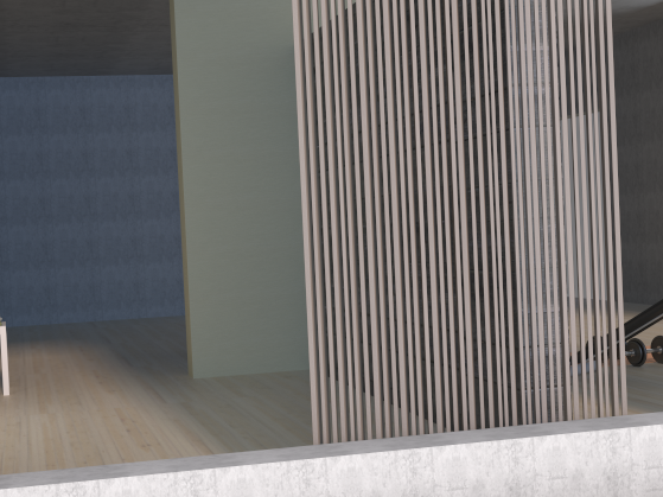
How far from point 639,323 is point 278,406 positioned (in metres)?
2.00

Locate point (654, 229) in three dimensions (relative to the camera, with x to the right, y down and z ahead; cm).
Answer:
(317, -19, 1067)

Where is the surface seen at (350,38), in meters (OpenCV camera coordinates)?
(0.06, -0.66, 3.34)

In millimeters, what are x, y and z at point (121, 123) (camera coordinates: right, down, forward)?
(-2377, -1412, 11789)

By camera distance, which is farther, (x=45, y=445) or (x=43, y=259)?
(x=43, y=259)

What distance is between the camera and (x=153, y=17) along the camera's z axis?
28.7 ft

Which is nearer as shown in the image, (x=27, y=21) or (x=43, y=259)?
(x=27, y=21)

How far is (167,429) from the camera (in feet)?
16.5

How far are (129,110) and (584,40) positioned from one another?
8.83 meters

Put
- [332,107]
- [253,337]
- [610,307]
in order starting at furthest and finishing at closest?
[253,337] > [610,307] > [332,107]

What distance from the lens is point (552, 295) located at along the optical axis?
412 centimetres

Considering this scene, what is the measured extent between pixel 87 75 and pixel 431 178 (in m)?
8.93

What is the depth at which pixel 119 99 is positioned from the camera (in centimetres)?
1178

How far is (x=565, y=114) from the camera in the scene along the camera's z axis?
3555 mm

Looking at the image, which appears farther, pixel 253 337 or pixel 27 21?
pixel 27 21

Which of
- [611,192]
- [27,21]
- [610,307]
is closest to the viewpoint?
[610,307]

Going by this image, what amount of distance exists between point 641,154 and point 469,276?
309 inches

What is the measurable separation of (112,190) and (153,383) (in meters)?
5.55

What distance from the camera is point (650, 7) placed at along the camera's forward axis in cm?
975

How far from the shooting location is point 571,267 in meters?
3.57

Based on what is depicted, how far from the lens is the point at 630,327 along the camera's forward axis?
5.83 metres

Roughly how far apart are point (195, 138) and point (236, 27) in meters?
0.77

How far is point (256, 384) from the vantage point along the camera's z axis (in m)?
6.38
